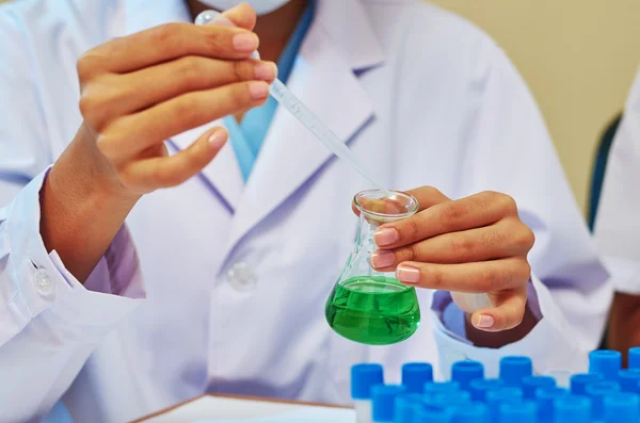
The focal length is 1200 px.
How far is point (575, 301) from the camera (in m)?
0.91
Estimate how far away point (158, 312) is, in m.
0.86
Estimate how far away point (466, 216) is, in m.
0.68
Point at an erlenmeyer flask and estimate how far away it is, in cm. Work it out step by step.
Pixel: (371, 288)
Edges: (369, 344), (380, 191)
Span in pixels = sqrt((380 - 369)**2 + (344 - 191)**2) = 153 px
Actual span ~ 8.4 cm
Distance = focal length * actual span / span in pixels = 1200 * 8.4 / 153 = 65.9 cm
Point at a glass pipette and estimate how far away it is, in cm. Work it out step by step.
Pixel: (304, 113)
Edges: (202, 13), (385, 194)
Span in pixels = sqrt((385 - 202)**2 + (194 - 13)**2) = 257 px
Actual span ~ 14.3 cm
Distance = focal length * actual span / span in pixels = 1200 * 14.3 / 257 = 66.8 cm
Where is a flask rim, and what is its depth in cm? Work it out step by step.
Pixel: (380, 195)
Edges: (353, 202), (418, 207)
Span in pixels = sqrt((418 - 353)**2 + (207 - 202)**2) = 65 px
Actual span ~ 3.6 cm
Distance = focal length * actual span / span in pixels = 1200 * 3.6 / 65 = 66.5 cm
